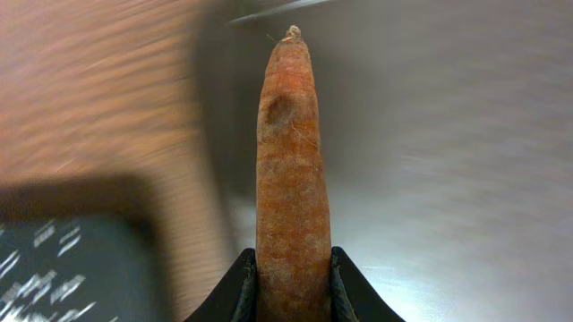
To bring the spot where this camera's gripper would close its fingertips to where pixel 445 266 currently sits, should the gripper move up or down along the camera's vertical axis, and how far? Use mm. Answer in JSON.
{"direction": "down", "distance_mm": 30}

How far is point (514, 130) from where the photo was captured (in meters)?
0.18

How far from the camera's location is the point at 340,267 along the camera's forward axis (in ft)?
0.25

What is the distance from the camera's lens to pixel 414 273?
17.8cm

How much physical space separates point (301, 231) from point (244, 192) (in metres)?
0.11

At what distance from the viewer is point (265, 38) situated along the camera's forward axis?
0.19 meters

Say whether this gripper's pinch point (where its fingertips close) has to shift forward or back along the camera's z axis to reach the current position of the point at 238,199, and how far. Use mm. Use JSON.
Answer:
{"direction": "forward", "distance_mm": 93}

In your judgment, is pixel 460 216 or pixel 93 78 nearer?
pixel 460 216

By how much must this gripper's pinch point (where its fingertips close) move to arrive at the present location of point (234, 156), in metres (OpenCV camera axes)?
(-0.035, -0.037, 0.094)

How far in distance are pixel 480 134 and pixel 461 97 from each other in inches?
1.02

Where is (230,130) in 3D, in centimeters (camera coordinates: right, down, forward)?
(-3.8, -2.0, 19.0)

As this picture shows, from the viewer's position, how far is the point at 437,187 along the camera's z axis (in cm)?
17.8

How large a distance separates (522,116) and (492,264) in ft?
0.30

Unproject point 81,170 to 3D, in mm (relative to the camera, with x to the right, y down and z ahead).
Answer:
(-142, 6, 197)

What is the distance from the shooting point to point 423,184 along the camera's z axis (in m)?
0.18

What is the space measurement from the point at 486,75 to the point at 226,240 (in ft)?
0.64

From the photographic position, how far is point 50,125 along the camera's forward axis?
201 mm

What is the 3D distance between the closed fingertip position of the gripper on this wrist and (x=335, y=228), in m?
0.09

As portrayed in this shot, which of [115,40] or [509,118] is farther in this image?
[115,40]

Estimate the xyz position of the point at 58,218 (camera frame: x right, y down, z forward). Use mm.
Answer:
(-158, 39, 197)

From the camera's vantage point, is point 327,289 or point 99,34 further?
point 99,34

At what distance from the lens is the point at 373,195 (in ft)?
0.59

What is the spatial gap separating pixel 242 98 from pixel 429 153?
0.403 ft

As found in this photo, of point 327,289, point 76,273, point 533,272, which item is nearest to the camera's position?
point 327,289

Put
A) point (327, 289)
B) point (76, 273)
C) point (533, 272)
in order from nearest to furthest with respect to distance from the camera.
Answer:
point (327, 289), point (533, 272), point (76, 273)

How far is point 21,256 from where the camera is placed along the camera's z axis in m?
0.20

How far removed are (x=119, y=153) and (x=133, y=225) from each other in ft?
0.16
